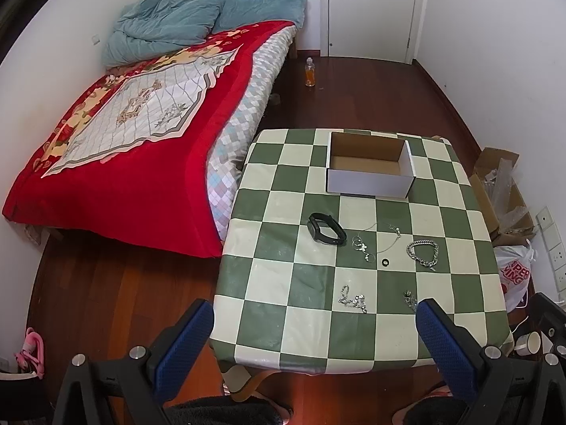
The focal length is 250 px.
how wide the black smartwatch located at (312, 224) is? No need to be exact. About 74 millimeters.
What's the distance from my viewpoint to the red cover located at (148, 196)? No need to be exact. About 533 millimeters.
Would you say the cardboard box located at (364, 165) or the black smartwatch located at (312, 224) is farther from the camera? The cardboard box.
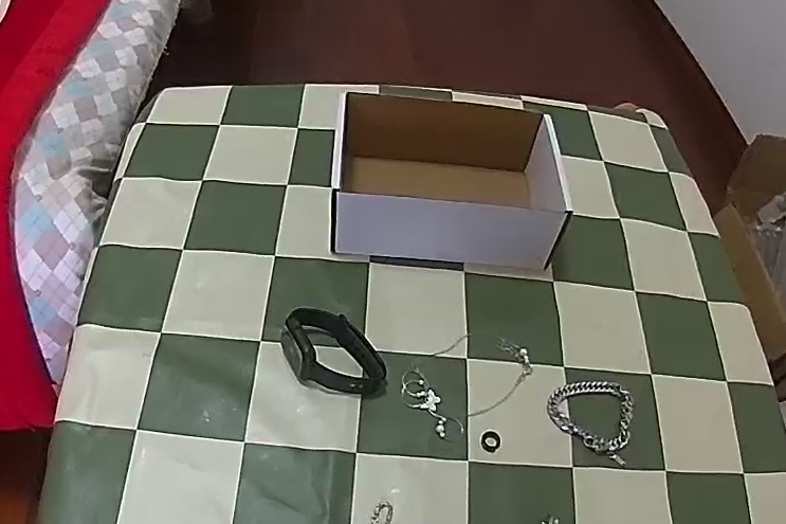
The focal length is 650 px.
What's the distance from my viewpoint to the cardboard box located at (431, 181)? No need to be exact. About 550 millimeters.
